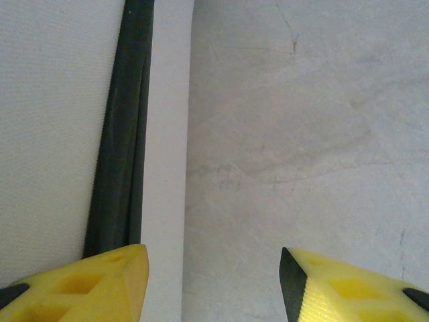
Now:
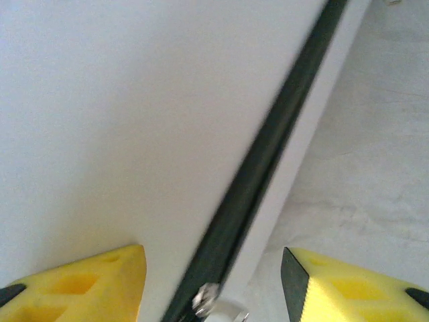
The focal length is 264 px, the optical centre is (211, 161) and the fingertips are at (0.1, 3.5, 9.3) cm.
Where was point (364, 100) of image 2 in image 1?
[220, 61]
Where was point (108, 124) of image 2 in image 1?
out of view
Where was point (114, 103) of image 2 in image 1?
out of view
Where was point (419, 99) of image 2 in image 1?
[266, 52]
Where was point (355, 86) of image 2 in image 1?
[211, 48]
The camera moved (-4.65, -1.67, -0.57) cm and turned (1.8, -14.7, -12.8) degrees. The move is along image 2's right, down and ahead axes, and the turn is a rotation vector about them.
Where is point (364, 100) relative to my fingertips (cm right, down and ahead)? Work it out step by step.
Same point in image 1: (220, 61)
Lens distortion: small
Corrected for the turn = (220, 61) rotated by (-1.8, 14.7, 12.8) degrees = (311, 78)
Shift in x = 311 - 364 = -53 px
Pixels from centre = 311 - 211 = 100 px
Depth = (focal length · move right - pixels from centre · move ahead) / shift = (264 · (-4.65) - 100 · (-0.57)) / (-53) = (-1227.6 - (-57)) / (-53) = -1170.6 / (-53) = 22.1 cm
Right of the camera = (x - centre x) · depth / focal length = (364 - 211) · 22.1 / 264 = 12.8 cm
Down from the camera = (y - centre y) · depth / focal length = (100 - 161) · 22.1 / 264 = -5.1 cm
Offset = (right, down, depth) - fingertips = (12.8, -5.1, 22.1) - (0.1, 3.5, 9.3) = (12.7, -8.6, 12.8) cm
Between the fingers? no
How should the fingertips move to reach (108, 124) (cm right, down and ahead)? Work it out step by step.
Same point in image 1: out of view, so can't triangulate
Estimated depth ≈ 7.8 cm
Right of the camera = (x - centre x) · depth / focal length = (108 - 211) · 7.8 / 264 = -3.0 cm
Down from the camera = (y - centre y) · depth / focal length = (124 - 161) · 7.8 / 264 = -1.1 cm
Offset = (right, down, depth) - fingertips = (-3.0, -1.1, 7.8) - (0.1, 3.5, 9.3) = (-3.1, -4.6, -1.5) cm
Between the fingers? no
